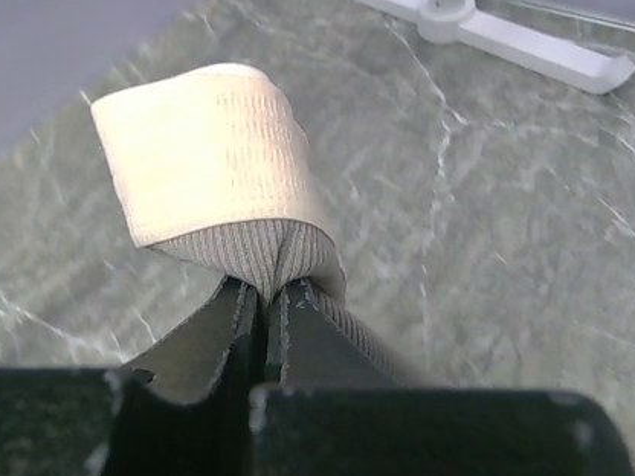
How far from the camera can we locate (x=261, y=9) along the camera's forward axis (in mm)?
680

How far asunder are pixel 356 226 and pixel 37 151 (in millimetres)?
343

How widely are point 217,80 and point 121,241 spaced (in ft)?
1.313

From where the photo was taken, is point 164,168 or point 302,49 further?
point 302,49

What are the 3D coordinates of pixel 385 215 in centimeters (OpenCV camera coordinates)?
(5.3, -1.8, 47.3)

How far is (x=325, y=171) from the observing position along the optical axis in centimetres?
51.0

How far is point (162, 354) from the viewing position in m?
0.086

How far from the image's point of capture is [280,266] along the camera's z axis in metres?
0.124

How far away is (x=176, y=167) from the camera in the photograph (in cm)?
12.4

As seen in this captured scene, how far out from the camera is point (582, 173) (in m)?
0.470

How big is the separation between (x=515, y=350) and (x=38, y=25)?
0.530 meters

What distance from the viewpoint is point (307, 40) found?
2.062ft

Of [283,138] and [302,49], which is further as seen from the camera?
[302,49]

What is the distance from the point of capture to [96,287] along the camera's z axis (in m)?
0.474

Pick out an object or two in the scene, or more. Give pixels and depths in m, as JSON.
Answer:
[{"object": "underwear", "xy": [217, 162], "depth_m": 0.123}]

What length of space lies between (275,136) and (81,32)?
578 millimetres

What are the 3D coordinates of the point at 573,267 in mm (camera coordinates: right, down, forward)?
(177, 20, 422)

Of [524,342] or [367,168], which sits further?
[367,168]
